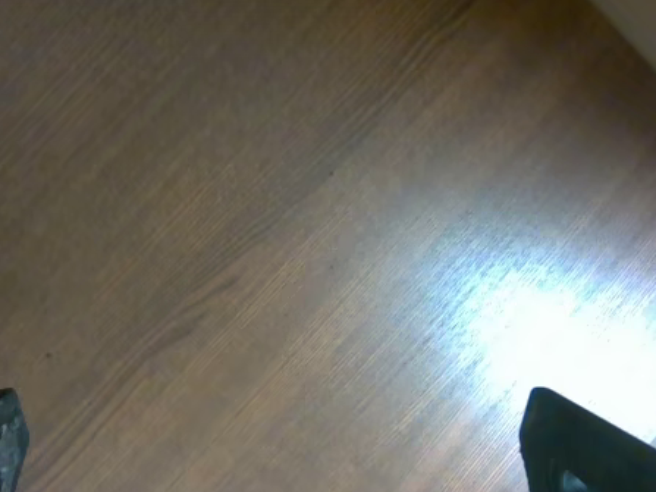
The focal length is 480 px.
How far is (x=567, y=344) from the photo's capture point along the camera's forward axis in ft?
1.423

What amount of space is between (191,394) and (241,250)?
12.0 centimetres

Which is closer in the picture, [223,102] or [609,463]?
[609,463]

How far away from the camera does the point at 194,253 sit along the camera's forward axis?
362 millimetres

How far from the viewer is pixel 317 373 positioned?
0.388 m

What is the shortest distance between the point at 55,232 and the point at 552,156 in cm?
40.8

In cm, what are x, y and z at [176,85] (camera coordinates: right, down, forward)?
(-11.6, -12.3, 35.3)

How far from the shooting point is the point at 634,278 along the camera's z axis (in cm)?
44.4

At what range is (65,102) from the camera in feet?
1.101

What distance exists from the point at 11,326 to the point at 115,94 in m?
0.193

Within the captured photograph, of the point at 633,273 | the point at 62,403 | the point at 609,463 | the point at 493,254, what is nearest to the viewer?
the point at 609,463

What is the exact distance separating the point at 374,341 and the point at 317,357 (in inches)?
1.93

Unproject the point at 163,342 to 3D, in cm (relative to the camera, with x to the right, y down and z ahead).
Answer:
(-12.8, 7.6, 36.1)

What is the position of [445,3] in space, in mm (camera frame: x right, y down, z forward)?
(94, -197, 394)

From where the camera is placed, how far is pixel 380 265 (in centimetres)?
39.4

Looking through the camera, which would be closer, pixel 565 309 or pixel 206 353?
pixel 206 353

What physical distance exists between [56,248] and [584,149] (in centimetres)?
43.9

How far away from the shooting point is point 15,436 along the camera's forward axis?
0.281 feet

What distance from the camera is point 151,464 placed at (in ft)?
1.193

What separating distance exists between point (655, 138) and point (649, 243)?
9.1 centimetres

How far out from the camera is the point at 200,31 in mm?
354

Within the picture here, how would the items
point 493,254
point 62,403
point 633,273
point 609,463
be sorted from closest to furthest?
point 609,463, point 62,403, point 493,254, point 633,273

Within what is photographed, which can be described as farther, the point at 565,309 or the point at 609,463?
the point at 565,309
